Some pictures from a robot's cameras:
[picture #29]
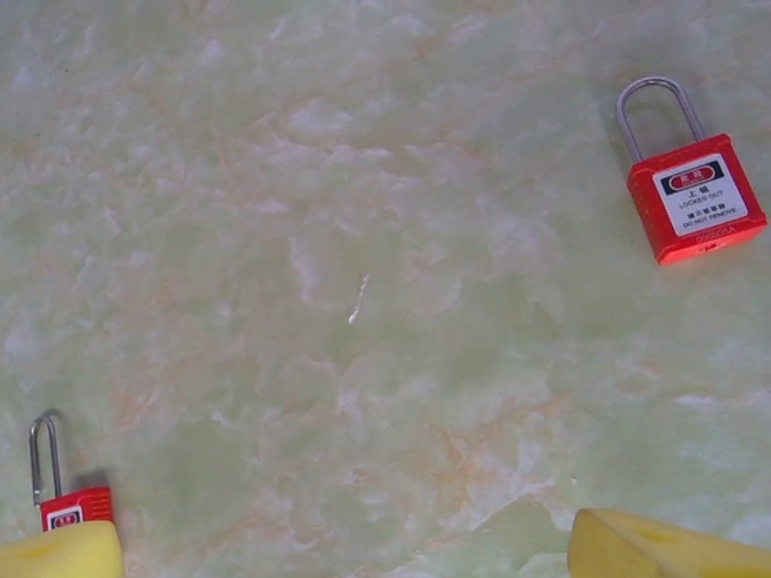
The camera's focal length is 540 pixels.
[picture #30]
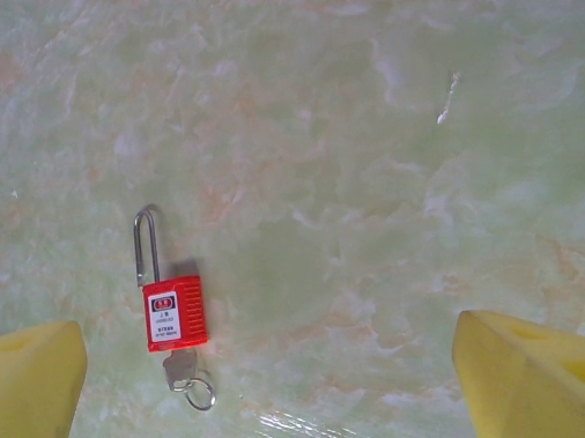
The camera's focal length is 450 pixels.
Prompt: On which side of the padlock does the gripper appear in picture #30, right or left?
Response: Right.

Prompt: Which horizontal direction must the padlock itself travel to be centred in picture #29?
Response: Left.

